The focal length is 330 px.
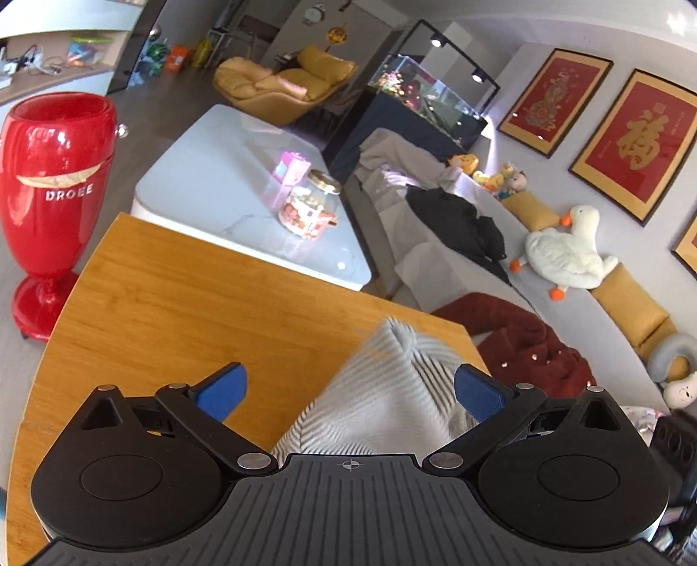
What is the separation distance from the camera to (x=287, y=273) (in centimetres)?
40.6

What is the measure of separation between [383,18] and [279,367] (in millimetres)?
6042

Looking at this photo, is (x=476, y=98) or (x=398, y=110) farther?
(x=476, y=98)

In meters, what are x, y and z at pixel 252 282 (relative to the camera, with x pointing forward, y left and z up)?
(0.356, 0.109, 0.008)

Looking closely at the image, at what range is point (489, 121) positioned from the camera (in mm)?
2421

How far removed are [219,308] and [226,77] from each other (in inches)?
88.61

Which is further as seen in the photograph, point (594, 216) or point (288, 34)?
point (288, 34)

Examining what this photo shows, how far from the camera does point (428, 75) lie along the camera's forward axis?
2.09 m

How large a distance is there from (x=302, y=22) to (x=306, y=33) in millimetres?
237

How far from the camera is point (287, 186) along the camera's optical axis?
3.068ft

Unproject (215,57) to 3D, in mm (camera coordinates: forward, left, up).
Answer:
(4148, 2265, 3936)

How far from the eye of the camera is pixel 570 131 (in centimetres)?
168.4

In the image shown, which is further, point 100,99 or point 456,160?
point 456,160

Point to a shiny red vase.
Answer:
[53, 191]

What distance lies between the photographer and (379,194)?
1.85 metres

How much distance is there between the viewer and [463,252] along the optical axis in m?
1.41

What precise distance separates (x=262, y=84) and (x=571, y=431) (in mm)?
2289

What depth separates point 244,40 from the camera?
13.823 ft
